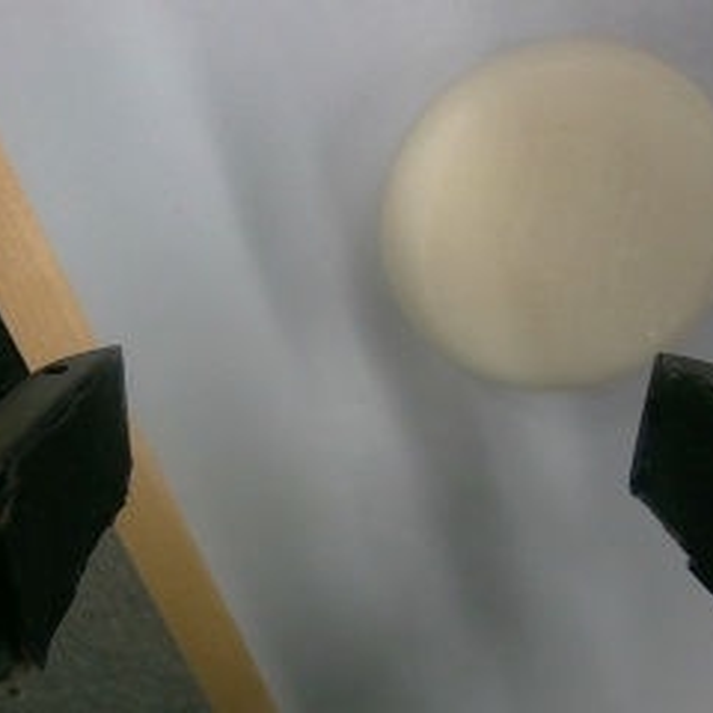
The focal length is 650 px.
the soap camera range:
4.5 in
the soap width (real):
2.4 in
